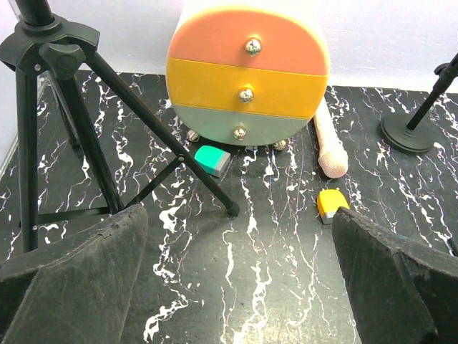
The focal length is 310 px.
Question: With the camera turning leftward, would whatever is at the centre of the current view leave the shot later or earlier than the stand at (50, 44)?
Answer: earlier

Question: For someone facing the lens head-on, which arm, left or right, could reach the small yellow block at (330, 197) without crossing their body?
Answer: left

